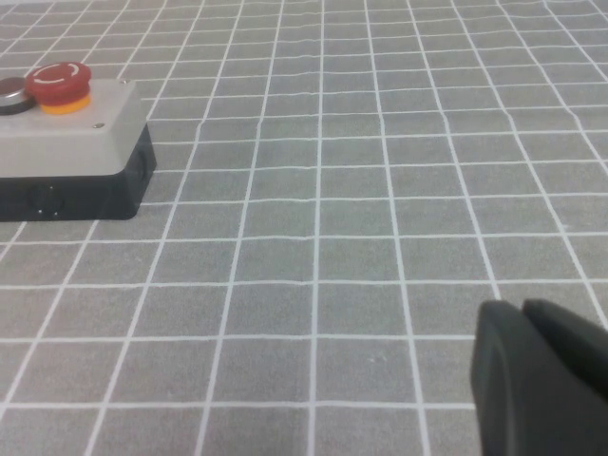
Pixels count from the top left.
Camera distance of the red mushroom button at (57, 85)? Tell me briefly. Its depth is about 338 millimeters.
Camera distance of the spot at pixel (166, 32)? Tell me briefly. Its depth is about 627 millimeters.
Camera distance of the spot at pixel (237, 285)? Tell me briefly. Its depth is about 321 millimeters.
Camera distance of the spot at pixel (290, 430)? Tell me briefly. Its depth is about 250 millimeters.
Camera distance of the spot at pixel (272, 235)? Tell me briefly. Its depth is about 353 millimeters.
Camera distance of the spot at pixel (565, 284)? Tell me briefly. Its depth is about 307 millimeters.
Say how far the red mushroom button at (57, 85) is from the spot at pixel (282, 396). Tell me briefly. They're about 222 millimeters apart.
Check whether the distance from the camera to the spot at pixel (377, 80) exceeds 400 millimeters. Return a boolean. True
